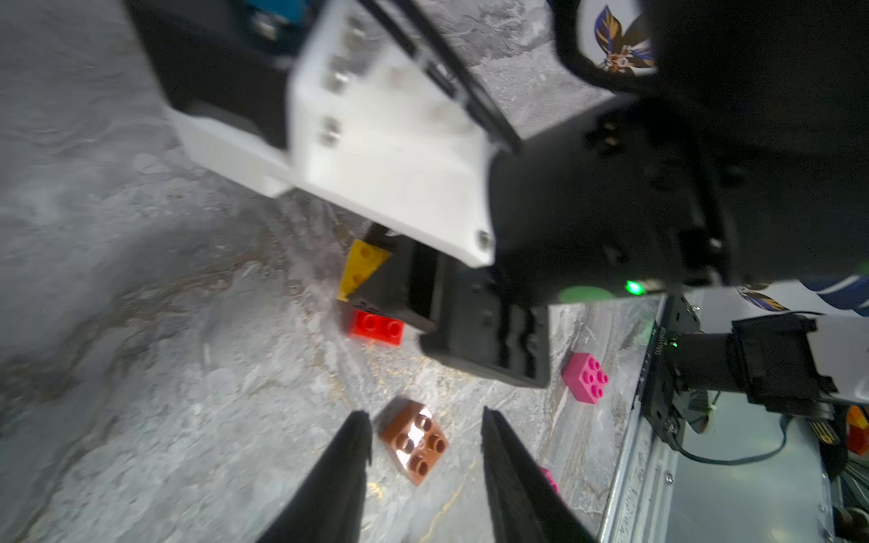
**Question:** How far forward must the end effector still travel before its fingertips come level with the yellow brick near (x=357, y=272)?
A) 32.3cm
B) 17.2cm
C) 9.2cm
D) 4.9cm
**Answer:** C) 9.2cm

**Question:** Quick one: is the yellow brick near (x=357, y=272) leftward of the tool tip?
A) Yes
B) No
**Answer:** A) Yes

